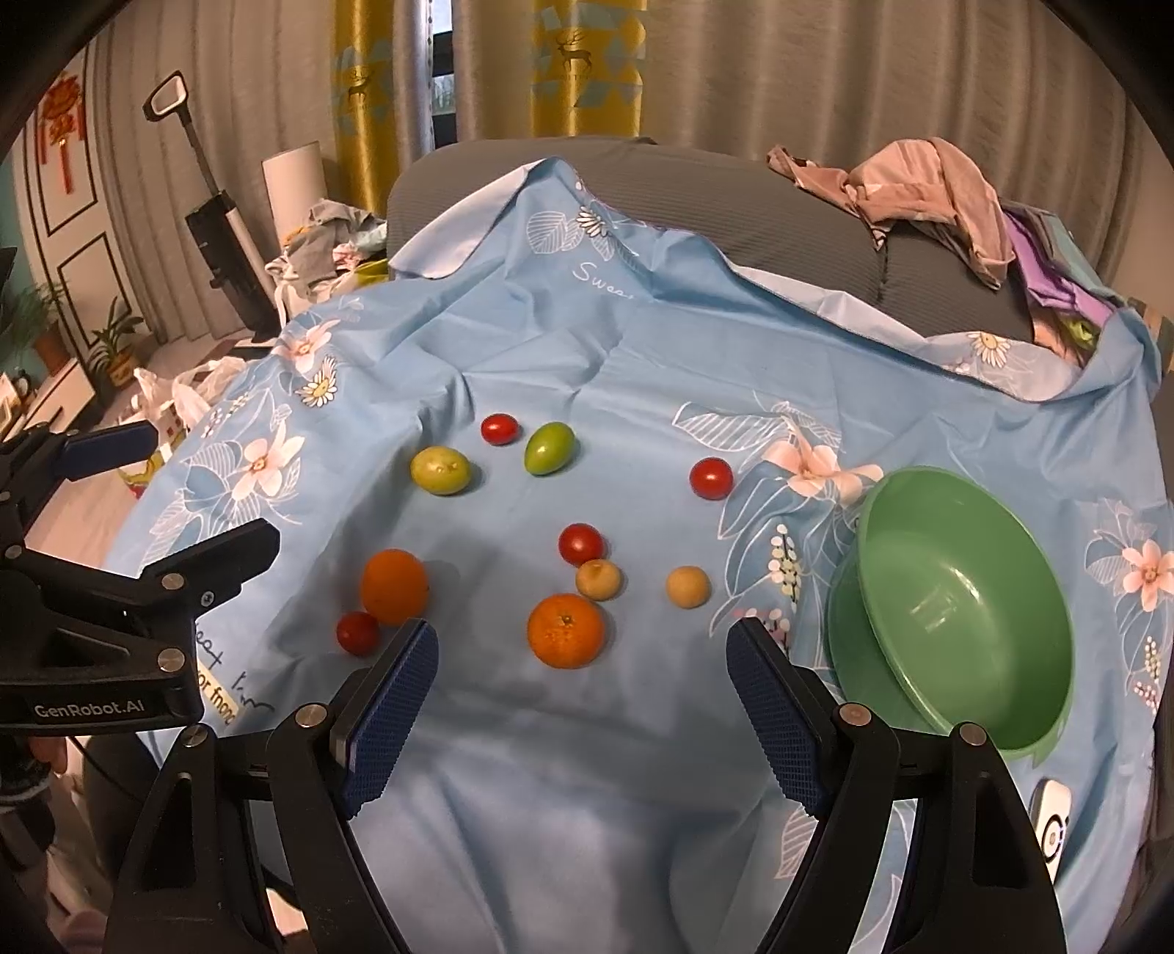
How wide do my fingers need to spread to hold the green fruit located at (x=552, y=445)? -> Around 4.5 cm, I'd say.
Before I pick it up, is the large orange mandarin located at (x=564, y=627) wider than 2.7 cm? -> Yes
